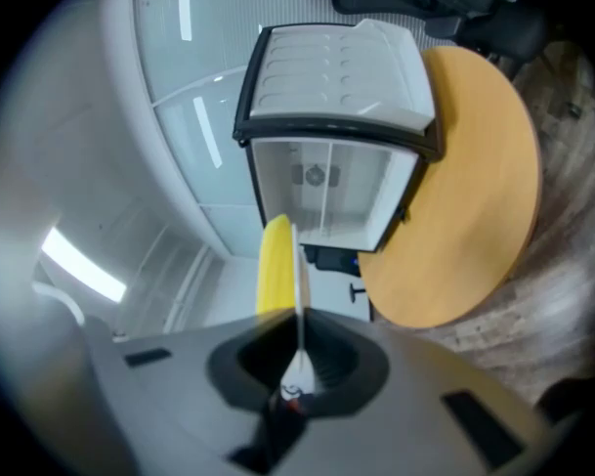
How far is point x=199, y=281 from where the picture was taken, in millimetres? 1954 millimetres.
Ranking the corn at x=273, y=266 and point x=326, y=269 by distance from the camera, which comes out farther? I'd go with point x=326, y=269.
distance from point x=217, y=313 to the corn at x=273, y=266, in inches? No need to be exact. Close to 94 inches.
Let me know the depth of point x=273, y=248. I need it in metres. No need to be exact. The depth is 0.14 metres.
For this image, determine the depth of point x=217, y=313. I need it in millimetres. Depth: 1908 millimetres.
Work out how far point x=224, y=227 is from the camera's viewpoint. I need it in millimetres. 1733 millimetres, roughly.
